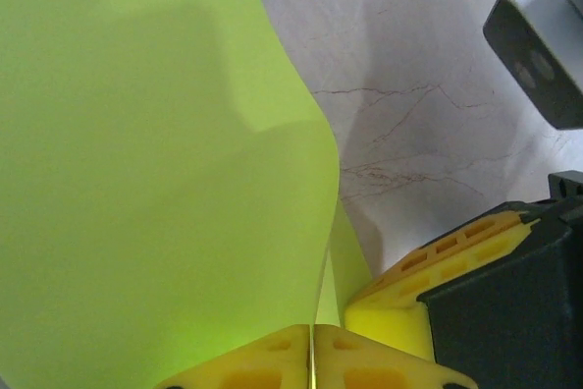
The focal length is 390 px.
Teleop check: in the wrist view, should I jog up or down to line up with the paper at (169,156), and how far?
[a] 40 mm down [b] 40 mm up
b
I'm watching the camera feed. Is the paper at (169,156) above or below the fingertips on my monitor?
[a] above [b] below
a
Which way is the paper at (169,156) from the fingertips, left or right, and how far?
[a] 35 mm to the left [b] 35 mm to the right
a
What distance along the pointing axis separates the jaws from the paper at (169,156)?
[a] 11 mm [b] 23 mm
b
